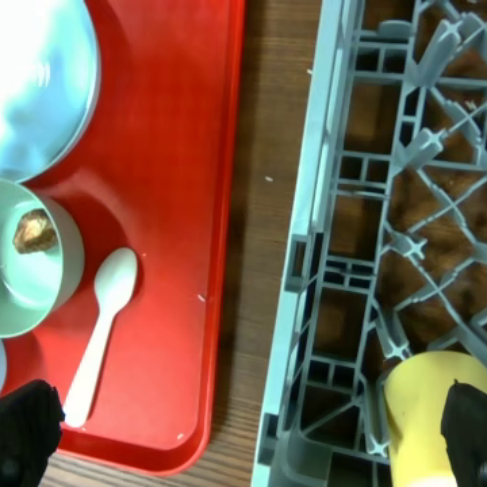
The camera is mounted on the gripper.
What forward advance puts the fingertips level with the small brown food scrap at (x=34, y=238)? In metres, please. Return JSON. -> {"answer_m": 0.229}
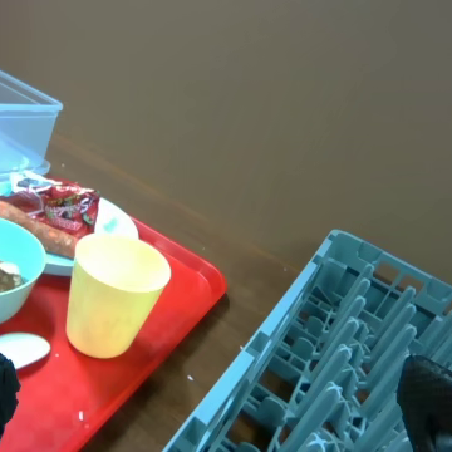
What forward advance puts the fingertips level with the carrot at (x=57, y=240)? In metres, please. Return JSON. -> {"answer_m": 0.299}
